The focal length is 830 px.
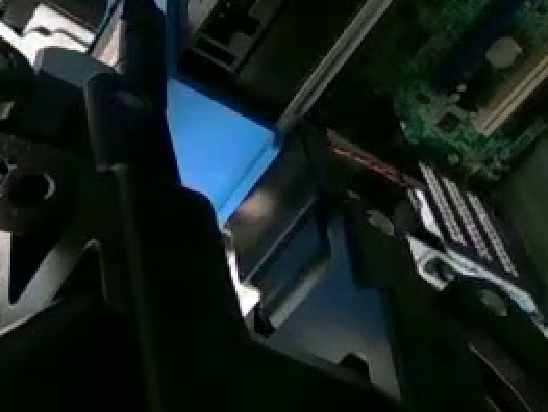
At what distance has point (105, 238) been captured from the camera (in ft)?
0.29

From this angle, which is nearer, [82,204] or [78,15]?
[82,204]

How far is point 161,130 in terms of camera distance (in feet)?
0.36

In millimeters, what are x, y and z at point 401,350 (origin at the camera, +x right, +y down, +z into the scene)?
(14, 16, 96)

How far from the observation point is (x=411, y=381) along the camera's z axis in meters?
0.09

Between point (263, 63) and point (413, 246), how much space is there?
0.27 meters

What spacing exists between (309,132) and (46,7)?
0.699 feet

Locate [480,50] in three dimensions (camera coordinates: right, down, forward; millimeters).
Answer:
(124, -95, 517)

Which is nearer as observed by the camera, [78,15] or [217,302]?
[217,302]

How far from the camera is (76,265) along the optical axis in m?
0.09

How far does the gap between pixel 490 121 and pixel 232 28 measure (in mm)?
423

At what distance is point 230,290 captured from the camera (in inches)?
3.50

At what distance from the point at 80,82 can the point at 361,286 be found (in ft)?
0.16

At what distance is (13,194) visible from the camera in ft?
0.34

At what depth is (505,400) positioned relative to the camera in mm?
116

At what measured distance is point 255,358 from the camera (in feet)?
0.27

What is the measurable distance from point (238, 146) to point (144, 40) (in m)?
0.03

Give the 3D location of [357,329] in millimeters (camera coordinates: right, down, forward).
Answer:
(10, 15, 107)

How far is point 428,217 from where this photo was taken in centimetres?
46.4
